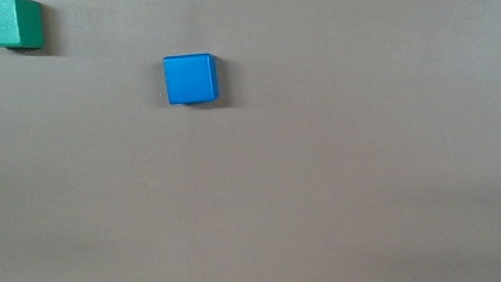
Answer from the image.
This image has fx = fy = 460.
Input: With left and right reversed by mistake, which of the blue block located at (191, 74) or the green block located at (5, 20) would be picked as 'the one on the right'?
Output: the green block
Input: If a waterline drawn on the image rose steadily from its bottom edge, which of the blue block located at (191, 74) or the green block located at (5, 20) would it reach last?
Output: the green block
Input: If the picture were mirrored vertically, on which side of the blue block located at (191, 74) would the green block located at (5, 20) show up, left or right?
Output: left
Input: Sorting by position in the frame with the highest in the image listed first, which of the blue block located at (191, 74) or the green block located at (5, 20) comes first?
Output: the green block
